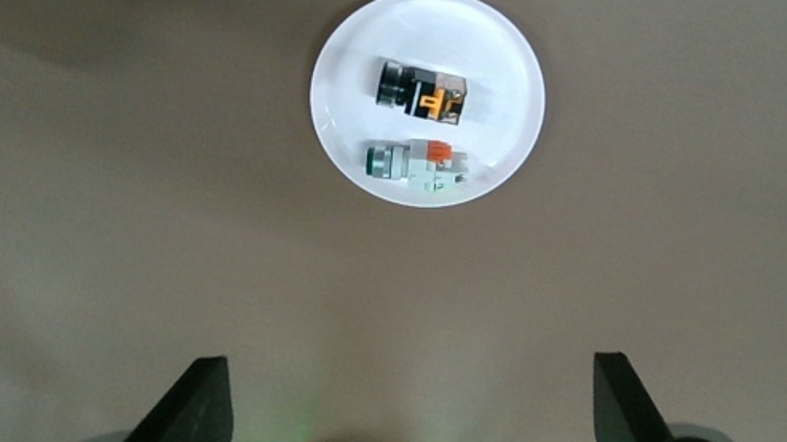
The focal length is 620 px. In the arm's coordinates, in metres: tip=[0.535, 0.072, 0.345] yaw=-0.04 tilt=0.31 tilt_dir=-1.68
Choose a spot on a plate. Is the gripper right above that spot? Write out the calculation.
Plate: at (442, 31)
Going straight down, the gripper lands at: (442, 36)
Offset right in the picture ≈ 0.000 m
Offset up in the picture ≈ 0.005 m
Picture right, in the arm's axes = (cos(yaw), sin(yaw)) = (cos(-0.04), sin(-0.04)) = (0.999, -0.040)
Picture up, in the arm's axes = (-sin(yaw), cos(yaw)) = (0.040, 0.999)
Move = offset right * picture right + offset up * picture up = 0.000 * (0.999, -0.040) + 0.005 * (0.040, 0.999) = (0.000, 0.005) m
Goal = tip + move = (0.535, 0.072) + (0.000, 0.005) = (0.535, 0.077) m
Distance to move = sqrt(0.000^2 + 0.005^2) = 0.005 m
Lined up (within 0.02 m)? 0.005 < 0.02, so yes
